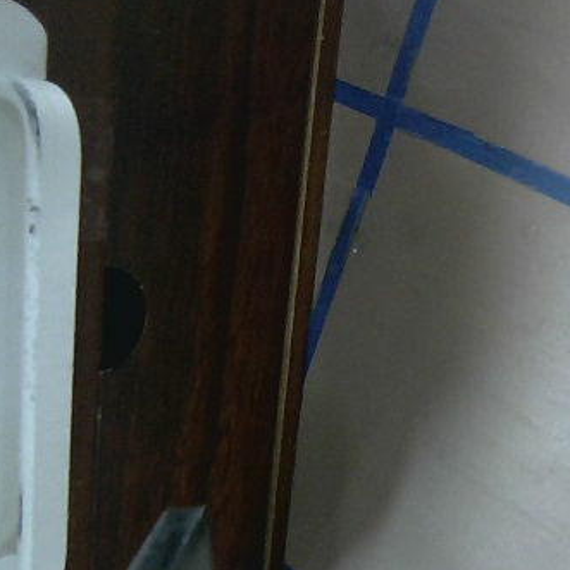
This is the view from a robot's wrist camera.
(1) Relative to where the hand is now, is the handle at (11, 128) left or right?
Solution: Left, no doubt.
